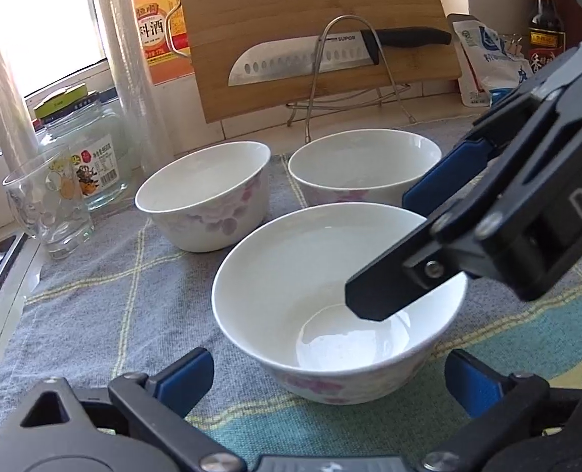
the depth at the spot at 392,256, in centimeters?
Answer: roughly 11.1 cm
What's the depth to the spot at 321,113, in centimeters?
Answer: roughly 54.7 cm
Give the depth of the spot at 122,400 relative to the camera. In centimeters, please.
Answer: roughly 8.5 cm
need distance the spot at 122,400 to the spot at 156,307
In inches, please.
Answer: roughly 6.6 in
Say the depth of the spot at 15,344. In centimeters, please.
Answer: roughly 23.9 cm
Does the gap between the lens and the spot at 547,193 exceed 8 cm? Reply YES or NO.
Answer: NO
